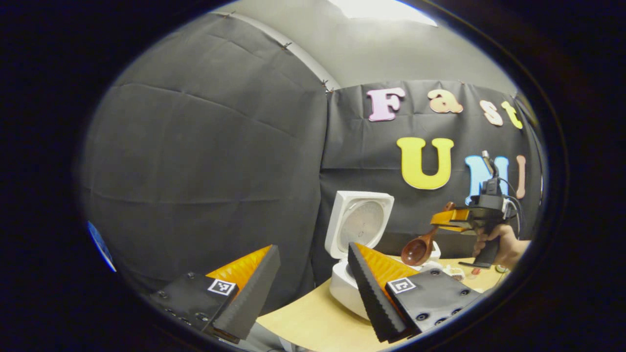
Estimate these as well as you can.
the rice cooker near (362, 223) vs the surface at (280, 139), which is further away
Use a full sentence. For the rice cooker near (362, 223) versus the surface at (280, 139), the deeper object is the surface at (280, 139).
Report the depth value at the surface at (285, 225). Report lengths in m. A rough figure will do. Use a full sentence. The z-distance from the camera to the surface at (285, 225) is 0.84m.
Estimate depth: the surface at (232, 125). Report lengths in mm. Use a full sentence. From where the picture was taken, the surface at (232, 125) is about 541mm away.
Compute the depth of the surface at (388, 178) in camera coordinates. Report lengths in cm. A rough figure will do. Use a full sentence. The camera sees the surface at (388, 178) at a depth of 85cm.
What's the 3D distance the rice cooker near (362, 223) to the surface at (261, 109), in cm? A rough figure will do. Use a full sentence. The rice cooker near (362, 223) and the surface at (261, 109) sit about 72cm from each other.
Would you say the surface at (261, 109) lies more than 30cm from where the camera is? yes
